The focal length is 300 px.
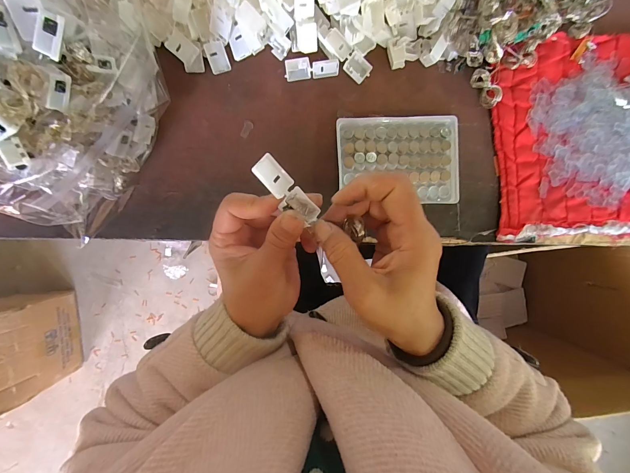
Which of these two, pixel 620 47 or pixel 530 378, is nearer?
pixel 530 378

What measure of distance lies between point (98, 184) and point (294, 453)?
30.6 centimetres

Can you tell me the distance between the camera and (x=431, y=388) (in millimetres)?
215

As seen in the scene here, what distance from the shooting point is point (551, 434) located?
0.247 meters

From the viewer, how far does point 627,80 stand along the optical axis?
32.1 cm

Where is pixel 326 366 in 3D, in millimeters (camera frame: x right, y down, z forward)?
(9, 98, 223)

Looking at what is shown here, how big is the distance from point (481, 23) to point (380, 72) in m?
0.100

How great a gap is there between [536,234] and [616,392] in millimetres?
710

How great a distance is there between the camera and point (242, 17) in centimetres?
28.0

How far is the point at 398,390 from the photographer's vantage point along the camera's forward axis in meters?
0.199

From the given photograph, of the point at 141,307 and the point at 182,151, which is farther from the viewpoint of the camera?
the point at 141,307

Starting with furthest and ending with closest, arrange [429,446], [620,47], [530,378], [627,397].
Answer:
1. [627,397]
2. [620,47]
3. [530,378]
4. [429,446]

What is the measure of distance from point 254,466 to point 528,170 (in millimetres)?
372

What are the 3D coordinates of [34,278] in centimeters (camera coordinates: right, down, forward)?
(-98.8, 14.8, 106.5)

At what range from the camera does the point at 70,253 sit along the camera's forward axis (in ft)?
3.401

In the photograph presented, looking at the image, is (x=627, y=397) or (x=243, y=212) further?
(x=627, y=397)

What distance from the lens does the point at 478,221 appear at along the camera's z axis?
331 mm

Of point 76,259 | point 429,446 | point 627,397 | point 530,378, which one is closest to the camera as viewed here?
point 429,446

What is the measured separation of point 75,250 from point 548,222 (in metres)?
1.299

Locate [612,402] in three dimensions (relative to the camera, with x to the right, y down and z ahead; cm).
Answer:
(72.6, 40.5, 71.2)

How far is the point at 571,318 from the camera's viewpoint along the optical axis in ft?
2.674

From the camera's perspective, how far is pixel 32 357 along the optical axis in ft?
2.830

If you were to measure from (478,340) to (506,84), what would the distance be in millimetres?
272
